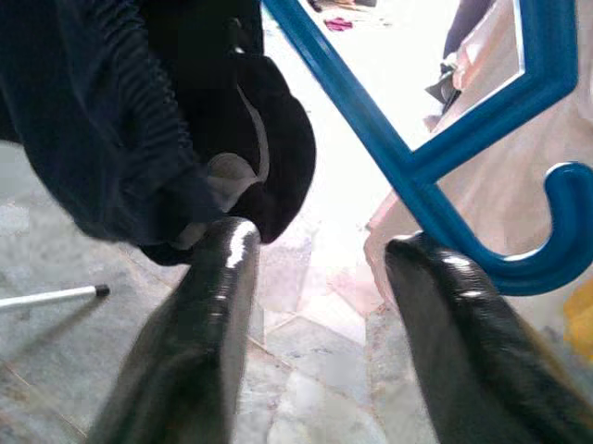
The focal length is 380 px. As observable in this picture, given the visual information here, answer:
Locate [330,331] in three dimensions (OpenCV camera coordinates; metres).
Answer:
(0.072, 0.266, 0.893)

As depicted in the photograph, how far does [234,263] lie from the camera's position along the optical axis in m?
0.08

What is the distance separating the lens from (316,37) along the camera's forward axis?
122 millimetres

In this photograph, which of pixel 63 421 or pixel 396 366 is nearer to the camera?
pixel 63 421

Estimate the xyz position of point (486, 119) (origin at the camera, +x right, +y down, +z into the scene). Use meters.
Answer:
(0.049, -0.026, 0.098)

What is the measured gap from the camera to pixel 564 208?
0.09 meters

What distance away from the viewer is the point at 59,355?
0.76m

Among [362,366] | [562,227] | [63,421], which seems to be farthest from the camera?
[362,366]

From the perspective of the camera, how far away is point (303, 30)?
12.2 centimetres

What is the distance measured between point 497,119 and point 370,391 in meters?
0.82

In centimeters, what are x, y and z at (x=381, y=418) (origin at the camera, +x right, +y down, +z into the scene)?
(16.8, 41.3, 77.5)

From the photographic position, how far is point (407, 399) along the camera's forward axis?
812 mm

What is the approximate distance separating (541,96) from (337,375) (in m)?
0.82

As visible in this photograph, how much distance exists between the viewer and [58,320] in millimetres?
808

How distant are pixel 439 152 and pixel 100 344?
869 mm

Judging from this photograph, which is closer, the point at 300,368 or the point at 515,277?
the point at 515,277

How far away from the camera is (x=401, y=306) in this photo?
0.352 feet

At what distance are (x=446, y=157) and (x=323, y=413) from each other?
77.8cm

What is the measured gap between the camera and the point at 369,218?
119.0 centimetres

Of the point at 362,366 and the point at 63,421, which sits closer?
the point at 63,421

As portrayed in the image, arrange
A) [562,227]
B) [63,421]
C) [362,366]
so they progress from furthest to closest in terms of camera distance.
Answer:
[362,366] → [63,421] → [562,227]

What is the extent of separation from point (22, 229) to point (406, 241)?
1119 millimetres

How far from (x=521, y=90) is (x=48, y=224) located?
1132mm
